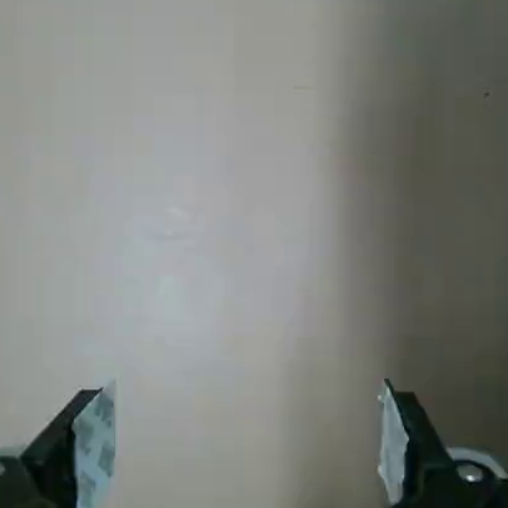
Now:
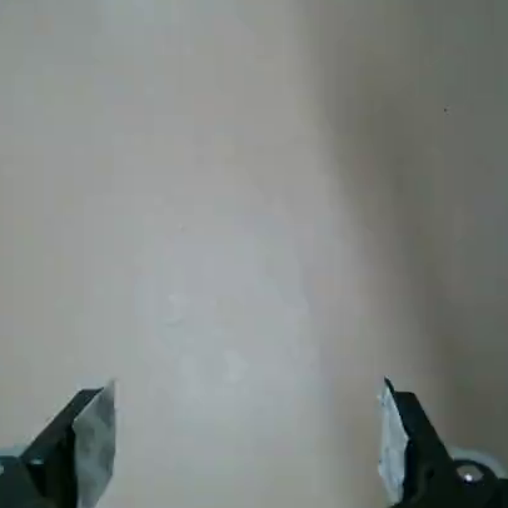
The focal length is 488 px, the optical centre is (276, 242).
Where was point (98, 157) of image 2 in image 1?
[133, 49]
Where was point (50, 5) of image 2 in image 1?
out of view
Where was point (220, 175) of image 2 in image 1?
[253, 101]
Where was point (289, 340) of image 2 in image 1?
[278, 281]
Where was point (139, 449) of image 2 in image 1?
[104, 352]
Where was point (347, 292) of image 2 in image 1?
[346, 247]
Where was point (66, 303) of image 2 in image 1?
[65, 191]
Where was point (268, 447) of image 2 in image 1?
[231, 377]
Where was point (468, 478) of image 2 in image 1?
on the gripper
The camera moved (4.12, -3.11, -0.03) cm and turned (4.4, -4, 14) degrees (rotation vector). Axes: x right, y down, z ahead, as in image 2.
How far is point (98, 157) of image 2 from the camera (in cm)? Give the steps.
Match in image 1: (133, 49)
Lens distortion: small
Corrected for the turn = (133, 49) rotated by (-4.4, 4, -14) degrees = (136, 128)
Disparity in x = 136 - 98 = 38 px
Pixels from centre = 136 - 276 = -140 px
Depth = (focal length · move right - pixels from centre · move ahead) / disparity = (488 · 4.12 - (-140) · (-0.03)) / 38 = (2010.56 - 4.2) / 38 = 2006.36 / 38 = 52.8 cm
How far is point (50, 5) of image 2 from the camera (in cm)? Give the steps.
Match in image 1: out of view, so can't triangulate
Depth by eye ≈ 50.9 cm
